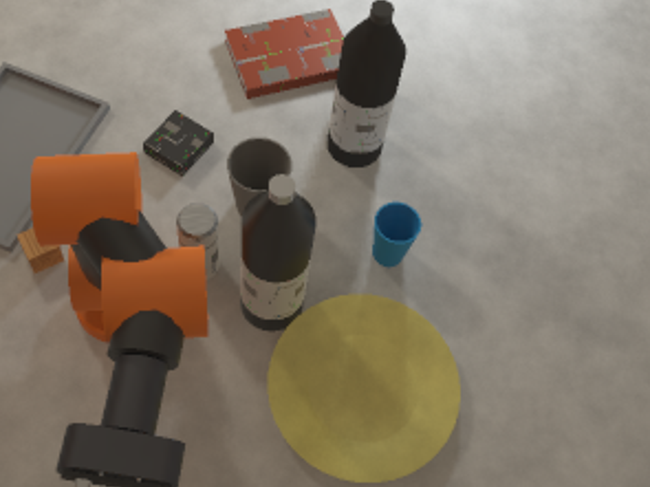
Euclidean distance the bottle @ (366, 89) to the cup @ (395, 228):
0.21 m
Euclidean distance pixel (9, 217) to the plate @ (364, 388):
0.56 m
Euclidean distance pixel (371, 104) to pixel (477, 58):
0.36 m
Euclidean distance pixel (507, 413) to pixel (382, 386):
0.17 m
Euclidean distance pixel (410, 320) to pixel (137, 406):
0.49 m
